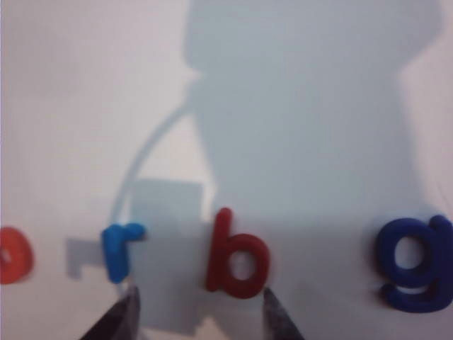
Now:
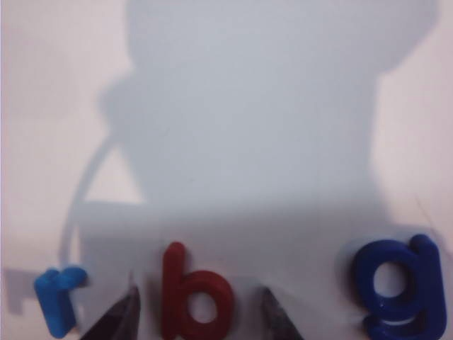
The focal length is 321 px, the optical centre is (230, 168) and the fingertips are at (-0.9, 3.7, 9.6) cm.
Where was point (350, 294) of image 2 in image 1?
[372, 264]
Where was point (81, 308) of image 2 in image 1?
[136, 259]
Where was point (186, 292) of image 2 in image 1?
[230, 251]
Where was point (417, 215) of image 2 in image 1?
[437, 198]
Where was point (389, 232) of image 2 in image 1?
[412, 212]
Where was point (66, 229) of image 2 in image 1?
[128, 188]
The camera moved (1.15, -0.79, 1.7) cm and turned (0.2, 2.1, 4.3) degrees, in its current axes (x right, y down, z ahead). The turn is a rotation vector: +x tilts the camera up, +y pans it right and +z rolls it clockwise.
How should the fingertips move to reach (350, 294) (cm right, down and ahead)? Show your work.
Same point in image 1: (372, 264)
Lens distortion: small
Without the rotation = (372, 264) rotated by (-0.2, -2.1, -4.3) degrees = (365, 253)
Shift in y = 253 - 294 = -41 px
Pixels from centre = 253 - 168 = 85 px
Depth = (focal length * move down - pixels from centre * move ahead) / shift = (321 * (-0.79) - 85 * 1.7) / (-41) = (-253.59 - 144.5) / (-41) = -398.09 / (-41) = 9.7 cm
Right of the camera = (x - centre x) * depth / focal length = (350 - 230) * 9.7 / 321 = 3.6 cm
Down from the camera = (y - centre y) * depth / focal length = (294 - 168) * 9.7 / 321 = 3.8 cm
From the fingertips = (right, down, depth) - fingertips = (3.6, 3.8, 9.7) - (-0.9, 3.7, 9.6) = (4.5, 0.1, 0.1) cm
Is that point where the fingertips would close? maybe
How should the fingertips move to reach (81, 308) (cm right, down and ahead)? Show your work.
Same point in image 1: (136, 259)
Lens distortion: small
Without the rotation = (136, 259) rotated by (-0.2, -2.1, -4.3) degrees = (130, 269)
Shift in x = 130 - 81 = 49 px
Pixels from centre = 130 - 230 = -100 px
Depth = (focal length * move right - pixels from centre * move ahead) / shift = (321 * 1.15 - (-100) * 1.7) / 49 = (369.15 - (-170)) / 49 = 539.15 / 49 = 11.0 cm
Right of the camera = (x - centre x) * depth / focal length = (81 - 230) * 11.0 / 321 = -5.1 cm
Down from the camera = (y - centre y) * depth / focal length = (308 - 168) * 11.0 / 321 = 4.8 cm
From the fingertips = (right, down, depth) - fingertips = (-5.1, 4.8, 11.0) - (-0.9, 3.7, 9.6) = (-4.2, 1.1, 1.4) cm
Is that point where the fingertips would close? maybe
